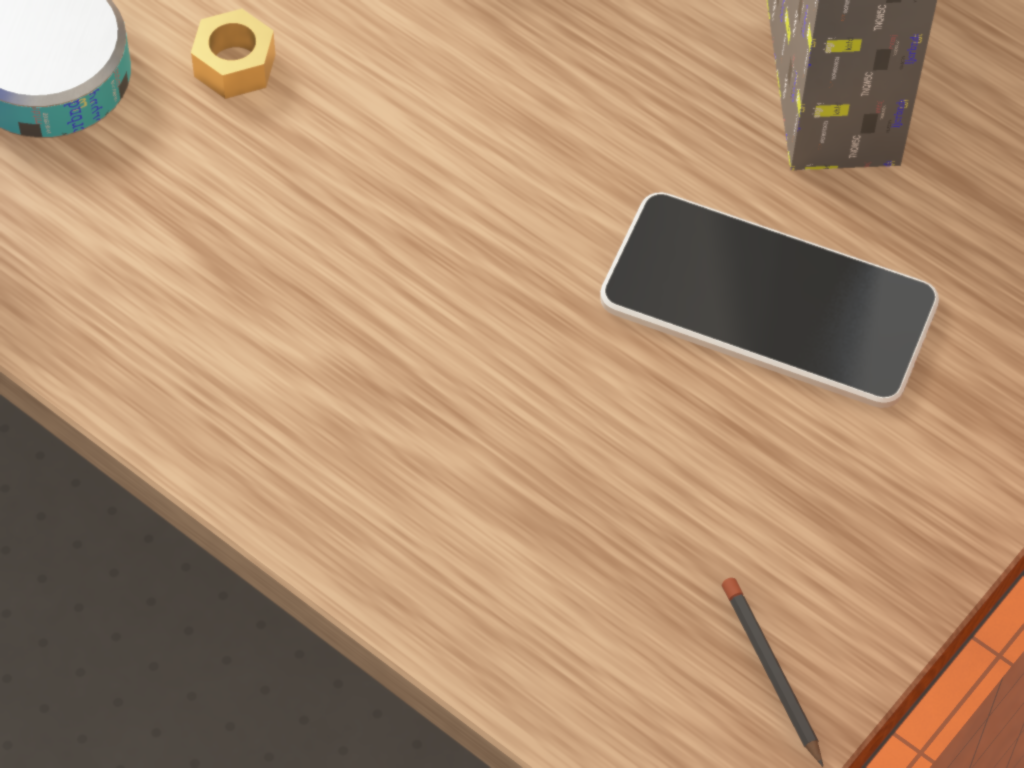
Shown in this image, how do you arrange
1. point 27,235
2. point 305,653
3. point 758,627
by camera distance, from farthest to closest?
1. point 305,653
2. point 27,235
3. point 758,627

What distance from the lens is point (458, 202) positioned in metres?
1.460

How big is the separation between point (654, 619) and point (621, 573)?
28 mm

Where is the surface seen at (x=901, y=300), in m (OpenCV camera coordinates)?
(0.192, -0.041, 1.423)

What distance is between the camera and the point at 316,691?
2.027 m

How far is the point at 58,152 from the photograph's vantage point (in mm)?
1472

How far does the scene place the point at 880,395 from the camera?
139.3 cm

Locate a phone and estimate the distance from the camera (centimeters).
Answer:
(770, 299), 142.2 centimeters

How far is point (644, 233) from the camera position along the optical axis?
1441 millimetres

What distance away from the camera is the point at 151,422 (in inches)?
54.68

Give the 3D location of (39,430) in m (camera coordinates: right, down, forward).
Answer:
(-0.350, 0.034, 2.135)

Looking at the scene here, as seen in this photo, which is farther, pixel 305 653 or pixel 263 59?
pixel 305 653

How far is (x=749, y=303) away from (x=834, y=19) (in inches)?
5.81

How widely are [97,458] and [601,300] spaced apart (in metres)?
0.259

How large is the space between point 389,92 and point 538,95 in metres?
0.077

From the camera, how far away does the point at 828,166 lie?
147.1 centimetres

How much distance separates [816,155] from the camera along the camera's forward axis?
1463 millimetres

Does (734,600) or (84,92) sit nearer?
(734,600)
